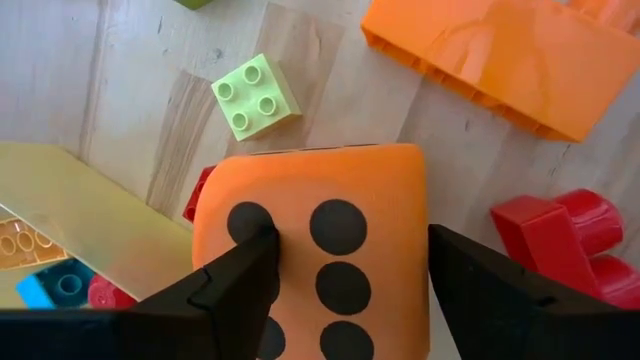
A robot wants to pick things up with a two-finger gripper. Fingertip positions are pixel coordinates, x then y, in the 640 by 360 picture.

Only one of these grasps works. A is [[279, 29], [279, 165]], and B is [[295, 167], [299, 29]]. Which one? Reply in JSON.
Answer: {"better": "A", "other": "slips"}

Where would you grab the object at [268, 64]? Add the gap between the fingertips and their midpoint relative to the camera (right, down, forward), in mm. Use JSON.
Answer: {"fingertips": [[217, 123], [311, 76]], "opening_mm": 52, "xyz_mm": [-28, -38, 149]}

